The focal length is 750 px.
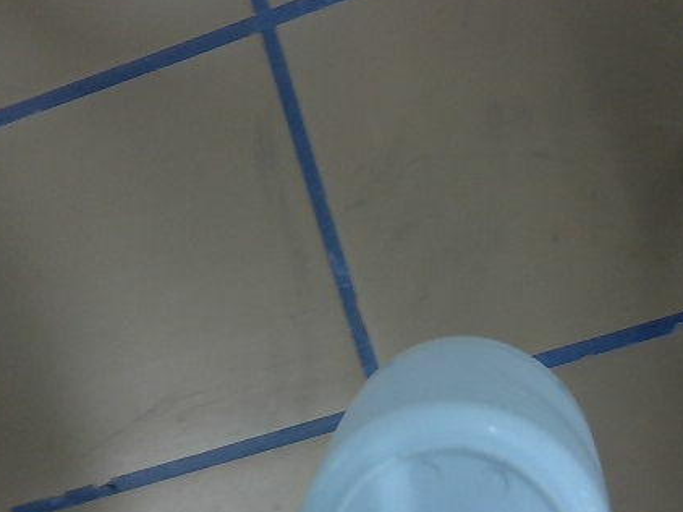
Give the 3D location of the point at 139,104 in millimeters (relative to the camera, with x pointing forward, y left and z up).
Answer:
(467, 121, 91)

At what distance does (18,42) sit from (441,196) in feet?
0.91

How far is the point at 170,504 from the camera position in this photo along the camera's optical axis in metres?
0.47

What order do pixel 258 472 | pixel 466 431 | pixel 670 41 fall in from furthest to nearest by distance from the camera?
pixel 258 472 → pixel 670 41 → pixel 466 431

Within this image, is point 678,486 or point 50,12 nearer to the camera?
point 678,486

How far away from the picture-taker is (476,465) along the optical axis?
0.433 ft

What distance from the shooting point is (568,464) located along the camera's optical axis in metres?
0.13

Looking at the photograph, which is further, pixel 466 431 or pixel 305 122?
pixel 305 122

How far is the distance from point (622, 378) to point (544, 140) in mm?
145

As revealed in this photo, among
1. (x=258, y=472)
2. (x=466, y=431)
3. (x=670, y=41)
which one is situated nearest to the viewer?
(x=466, y=431)

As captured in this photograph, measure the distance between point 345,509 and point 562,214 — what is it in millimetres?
322

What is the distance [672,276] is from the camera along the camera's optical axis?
0.41 m

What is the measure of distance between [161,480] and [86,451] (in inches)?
2.02

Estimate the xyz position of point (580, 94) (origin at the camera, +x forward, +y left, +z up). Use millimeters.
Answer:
(420, -136, 92)

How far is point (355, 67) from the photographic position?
443 millimetres

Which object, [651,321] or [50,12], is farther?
[50,12]

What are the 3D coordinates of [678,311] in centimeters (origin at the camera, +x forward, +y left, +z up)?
(41.3, -19.3, -3.2)

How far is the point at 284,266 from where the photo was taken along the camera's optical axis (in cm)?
45.4

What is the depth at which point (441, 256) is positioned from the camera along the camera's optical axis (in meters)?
0.44

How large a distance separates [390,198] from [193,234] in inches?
4.82

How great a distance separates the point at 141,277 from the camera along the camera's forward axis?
1.544 feet

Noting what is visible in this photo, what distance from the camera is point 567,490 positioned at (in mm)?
129

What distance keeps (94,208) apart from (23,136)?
0.06 meters
